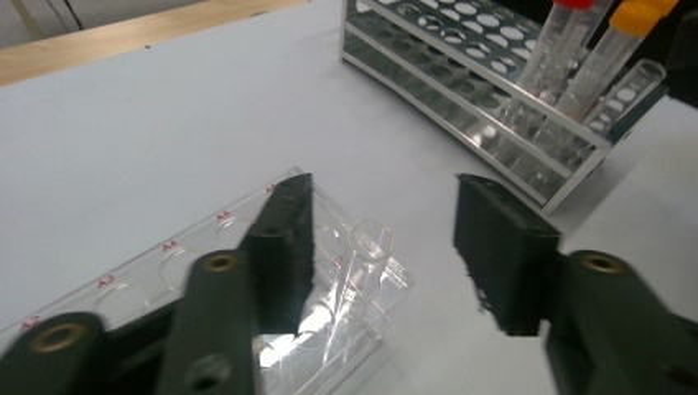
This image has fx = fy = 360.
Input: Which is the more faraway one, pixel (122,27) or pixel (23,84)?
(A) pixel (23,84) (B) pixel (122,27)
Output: (B)
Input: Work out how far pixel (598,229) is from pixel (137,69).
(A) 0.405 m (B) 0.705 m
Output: (A)
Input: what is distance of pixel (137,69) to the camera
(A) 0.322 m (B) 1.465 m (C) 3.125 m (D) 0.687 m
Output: (A)
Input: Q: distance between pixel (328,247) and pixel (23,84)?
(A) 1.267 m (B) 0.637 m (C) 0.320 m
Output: (C)
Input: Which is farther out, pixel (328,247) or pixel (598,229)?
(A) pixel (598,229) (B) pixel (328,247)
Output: (A)
